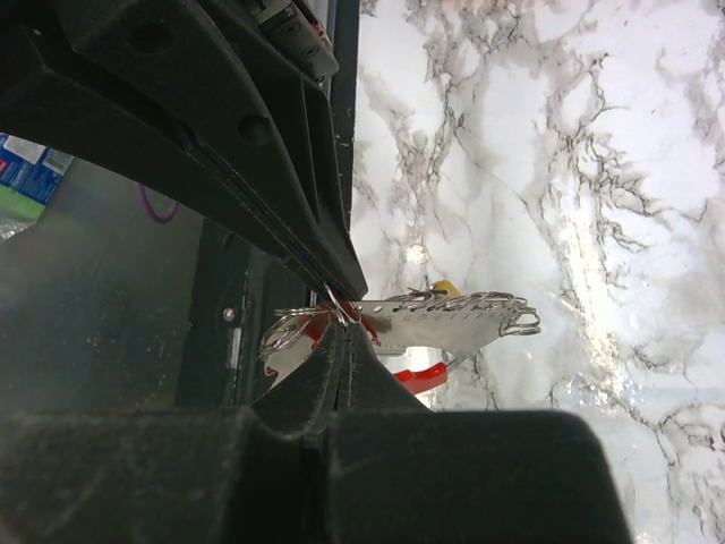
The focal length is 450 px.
d(point <653, 372>, point <347, 311>) (mm) = 214
point <401, 392>–point <105, 373> distance (mm) = 443
depth of point <105, 373> (mm) = 435
estimated depth of point <347, 311> (mm) = 169
distance between point <408, 279> and point <509, 235> (mm) = 83
